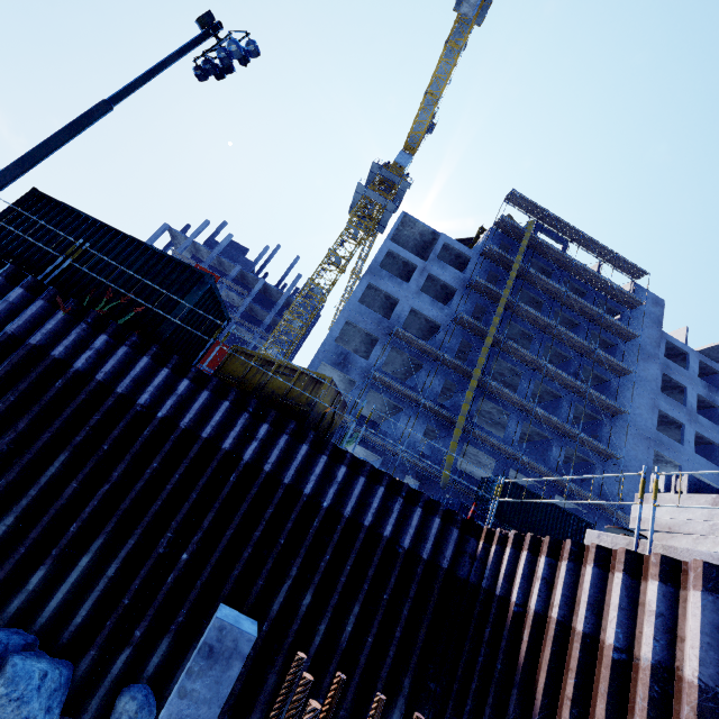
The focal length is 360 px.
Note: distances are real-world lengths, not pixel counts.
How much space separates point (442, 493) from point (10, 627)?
22483 millimetres

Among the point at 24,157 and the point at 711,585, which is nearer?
the point at 711,585

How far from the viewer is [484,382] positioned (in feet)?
89.5

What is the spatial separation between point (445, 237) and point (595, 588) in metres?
31.3

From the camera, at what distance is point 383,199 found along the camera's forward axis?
45.6 meters

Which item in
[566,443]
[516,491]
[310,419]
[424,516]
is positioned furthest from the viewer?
[566,443]

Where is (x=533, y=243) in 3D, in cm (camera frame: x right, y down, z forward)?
(1642, -1100, 3400)

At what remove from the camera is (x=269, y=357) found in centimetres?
1057

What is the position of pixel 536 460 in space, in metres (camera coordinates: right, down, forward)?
(13.50, 7.67, 27.42)

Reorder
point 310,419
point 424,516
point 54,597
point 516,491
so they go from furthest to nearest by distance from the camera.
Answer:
1. point 516,491
2. point 310,419
3. point 424,516
4. point 54,597

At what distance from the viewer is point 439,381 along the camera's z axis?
27.6 meters

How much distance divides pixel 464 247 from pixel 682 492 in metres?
28.2

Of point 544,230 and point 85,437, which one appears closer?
point 85,437

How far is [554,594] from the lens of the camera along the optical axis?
6.02 metres

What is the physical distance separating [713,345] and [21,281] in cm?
5534

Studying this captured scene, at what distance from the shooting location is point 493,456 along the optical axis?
87.4 ft

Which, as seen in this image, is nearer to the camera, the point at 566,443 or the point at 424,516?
the point at 424,516

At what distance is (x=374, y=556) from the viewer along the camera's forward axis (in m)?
7.71

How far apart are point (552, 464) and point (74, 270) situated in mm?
30616

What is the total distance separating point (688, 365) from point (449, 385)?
82.7 ft

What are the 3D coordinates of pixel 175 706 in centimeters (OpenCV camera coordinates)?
(-222, 420, 435)

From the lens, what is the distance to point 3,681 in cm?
515

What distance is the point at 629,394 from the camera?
31.9 m
